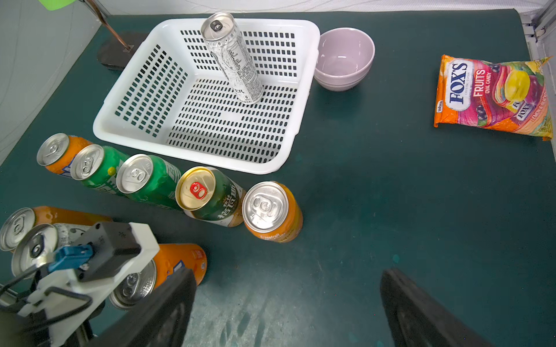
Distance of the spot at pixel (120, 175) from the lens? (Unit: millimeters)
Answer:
Around 273 millimeters
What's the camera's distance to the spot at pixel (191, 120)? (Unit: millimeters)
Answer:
Around 438 millimeters
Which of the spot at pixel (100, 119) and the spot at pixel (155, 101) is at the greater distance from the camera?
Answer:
The spot at pixel (155, 101)
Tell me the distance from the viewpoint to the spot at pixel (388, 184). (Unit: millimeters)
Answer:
Around 325 millimeters
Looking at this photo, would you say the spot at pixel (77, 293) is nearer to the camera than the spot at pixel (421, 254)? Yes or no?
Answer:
Yes
